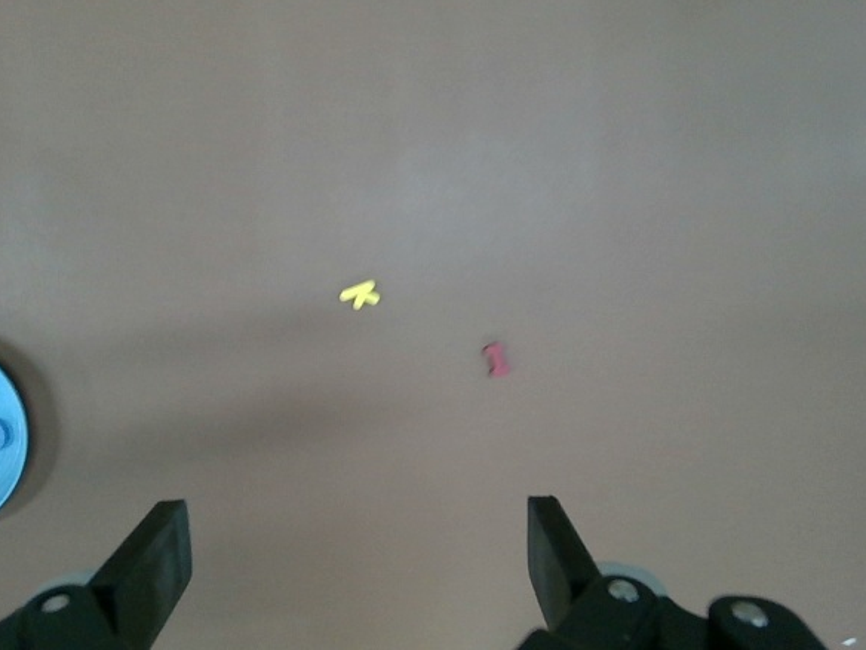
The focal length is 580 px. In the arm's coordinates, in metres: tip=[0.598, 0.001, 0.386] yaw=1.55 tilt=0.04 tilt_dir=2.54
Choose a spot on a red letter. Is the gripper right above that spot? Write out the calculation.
Red letter: pixel (497, 359)
Spot straight below the gripper: (374, 323)
Offset right in the image ≈ 0.120 m
Offset up in the image ≈ -0.040 m
Image right, in the arm's axes = (cos(yaw), sin(yaw)) = (cos(1.55), sin(1.55)) = (0.021, 1.000)
Image up, in the arm's axes = (-sin(yaw), cos(yaw)) = (-1.000, 0.021)
Move = offset right × image right + offset up × image up = 0.120 × (0.021, 1.000) + (-0.040) × (-1.000, 0.021) = (0.043, 0.119) m
Target = tip + move = (0.598, 0.001) + (0.043, 0.119) = (0.641, 0.120) m
Length of the move = √(0.043² + 0.119²) = 0.127 m
Lined up (within 0.02 m)? 0.127 ≥ 0.02, so no
